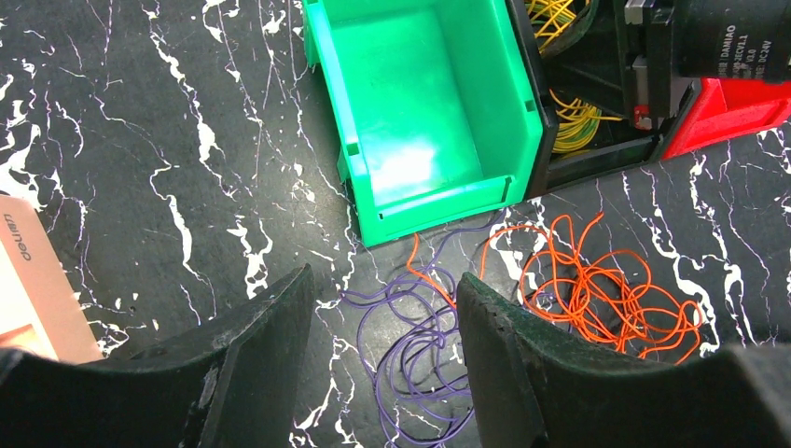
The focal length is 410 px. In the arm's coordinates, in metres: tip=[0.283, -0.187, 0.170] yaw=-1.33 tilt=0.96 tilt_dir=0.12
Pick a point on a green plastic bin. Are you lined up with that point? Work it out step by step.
Green plastic bin: pixel (419, 58)
Going straight down, the gripper lands at: (349, 266)
Error right in the image: about 0.052 m
Error up in the image: about 0.162 m
Image right, in the arm's axes = (cos(yaw), sin(yaw)) = (cos(-1.33), sin(-1.33)) = (0.238, -0.971)
Image up, in the arm's axes = (-sin(yaw), cos(yaw)) = (0.971, 0.238)
Move = error right * image right + error up * image up = 0.052 * (0.238, -0.971) + 0.162 * (0.971, 0.238) = (0.170, -0.012) m
New position = tip + move = (0.283, -0.187) + (0.170, -0.012) = (0.453, -0.199) m
Distance to move = sqrt(0.170^2 + (-0.012)^2) = 0.170 m
Lined up (within 0.02 m)? 0.170 >= 0.02, so no
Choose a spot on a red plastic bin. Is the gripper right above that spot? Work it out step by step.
Red plastic bin: pixel (759, 111)
Going straight down, the gripper lands at: (349, 266)
Error right in the image: about 0.320 m
Error up in the image: about 0.122 m
Image right, in the arm's axes = (cos(yaw), sin(yaw)) = (cos(-1.33), sin(-1.33)) = (0.238, -0.971)
Image up, in the arm's axes = (-sin(yaw), cos(yaw)) = (0.971, 0.238)
Move = error right * image right + error up * image up = 0.320 * (0.238, -0.971) + 0.122 * (0.971, 0.238) = (0.195, -0.282) m
New position = tip + move = (0.283, -0.187) + (0.195, -0.282) = (0.478, -0.469) m
Distance to move = sqrt(0.195^2 + (-0.282)^2) = 0.343 m
Lined up (within 0.02 m)? 0.343 >= 0.02, so no
